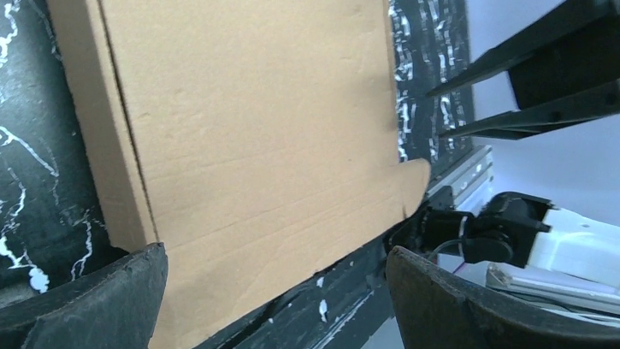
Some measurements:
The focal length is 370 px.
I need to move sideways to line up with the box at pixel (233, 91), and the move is 0.03 m to the left.
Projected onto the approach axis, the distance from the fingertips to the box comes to 0.11 m.
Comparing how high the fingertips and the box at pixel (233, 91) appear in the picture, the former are lower.
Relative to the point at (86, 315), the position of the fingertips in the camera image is higher.
